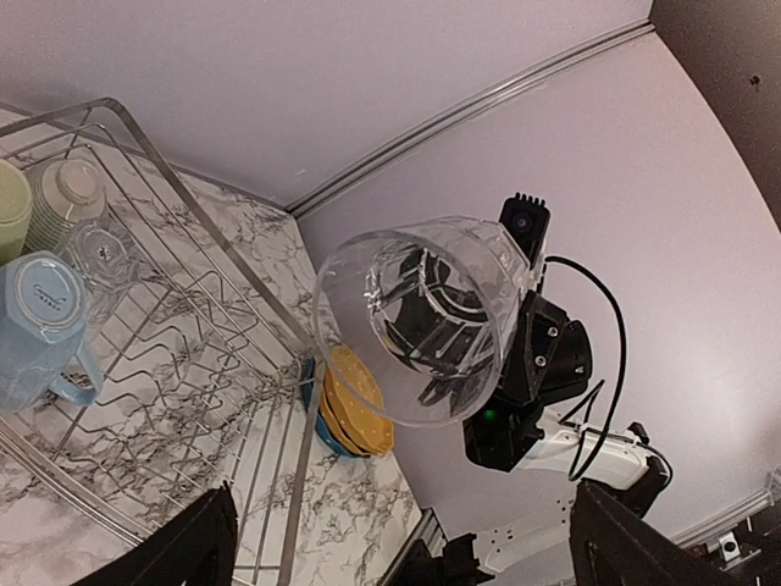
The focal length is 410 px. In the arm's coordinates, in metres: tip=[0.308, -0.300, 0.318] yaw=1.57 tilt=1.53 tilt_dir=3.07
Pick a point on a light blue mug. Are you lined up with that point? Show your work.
Light blue mug: pixel (42, 293)
Where the gripper would land if lowered vertically: (30, 563)
Error right in the image ≈ -0.112 m (measured parallel to the ground, though from here the point appears right of the landing spot)
Error up in the image ≈ 0.100 m
Image right, in the arm's axes = (cos(yaw), sin(yaw)) = (cos(1.57), sin(1.57)) = (0.001, 1.000)
Image up, in the arm's axes = (-sin(yaw), cos(yaw)) = (-1.000, 0.001)
Move = error right × image right + error up × image up = -0.112 × (0.001, 1.000) + 0.100 × (-1.000, 0.001) = (-0.100, -0.112) m
New position = tip + move = (0.308, -0.300) + (-0.100, -0.112) = (0.208, -0.412) m
Length of the move = √((-0.100)² + (-0.112)²) = 0.150 m
Lined up (within 0.02 m)? 0.150 ≥ 0.02, so no
